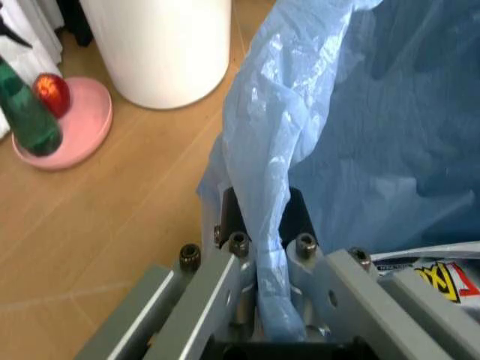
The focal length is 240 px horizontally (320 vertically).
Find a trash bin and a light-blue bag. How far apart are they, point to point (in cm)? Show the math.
Trash bin: pixel (163, 48), depth ≈ 50.5 cm
Light-blue bag: pixel (352, 104), depth ≈ 19.1 cm
Offset across the image ≈ 29.6 cm
Depth offset = 50.5 − 19.1 = 31.4 cm
Total distance = √(offset across the image² + depth offset²) = √(29.6² + 31.4²) = 43.2 cm
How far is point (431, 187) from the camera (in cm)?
19.5
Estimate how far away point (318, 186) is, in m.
0.228
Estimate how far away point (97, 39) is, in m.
0.533
